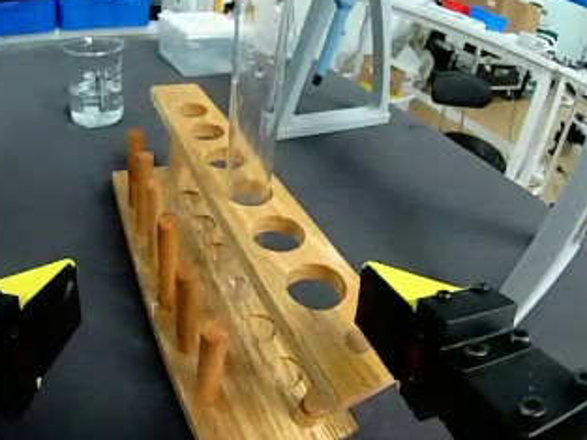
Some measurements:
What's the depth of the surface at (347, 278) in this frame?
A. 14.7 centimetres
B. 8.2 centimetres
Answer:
A
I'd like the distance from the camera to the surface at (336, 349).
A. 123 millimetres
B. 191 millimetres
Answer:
A
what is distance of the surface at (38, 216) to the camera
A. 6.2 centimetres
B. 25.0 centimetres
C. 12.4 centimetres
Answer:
B
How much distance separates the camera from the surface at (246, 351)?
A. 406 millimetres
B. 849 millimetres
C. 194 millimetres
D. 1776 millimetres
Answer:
C
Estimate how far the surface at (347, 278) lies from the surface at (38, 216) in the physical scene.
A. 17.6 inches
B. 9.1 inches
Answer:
B
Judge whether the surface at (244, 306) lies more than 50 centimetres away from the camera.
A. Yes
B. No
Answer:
B
